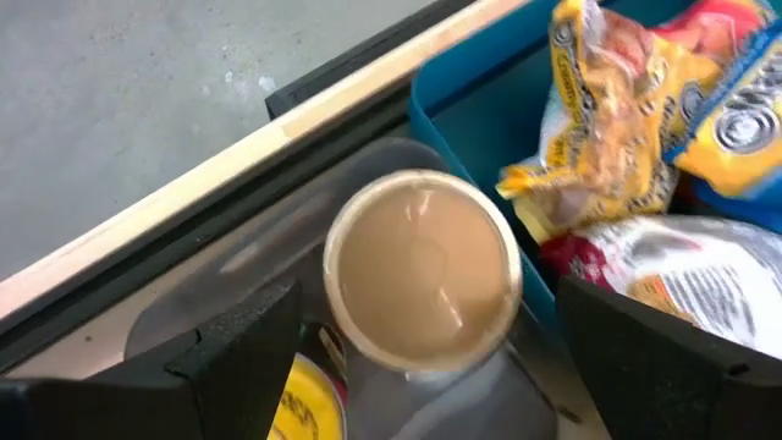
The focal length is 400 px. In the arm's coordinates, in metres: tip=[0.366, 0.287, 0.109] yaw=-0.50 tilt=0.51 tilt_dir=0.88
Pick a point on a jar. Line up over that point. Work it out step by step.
Jar: at (420, 271)
Spot straight below the gripper: (428, 293)
Gap right in the picture ≈ -0.002 m
Gap up in the picture ≈ 0.006 m
Picture right, in the arm's axes = (cos(yaw), sin(yaw)) = (cos(-0.50), sin(-0.50)) = (0.878, -0.479)
Picture up, in the arm's axes = (-sin(yaw), cos(yaw)) = (0.479, 0.878)
Move = gap right × picture right + gap up × picture up = -0.002 × (0.878, -0.479) + 0.006 × (0.479, 0.878) = (0.001, 0.006) m
Target = tip + move = (0.366, 0.287) + (0.001, 0.006) = (0.367, 0.293) m
Distance to move = √(0.001² + 0.006²) = 0.006 m
Lined up to begin with (within 0.02 m)? 0.006 < 0.02, so yes
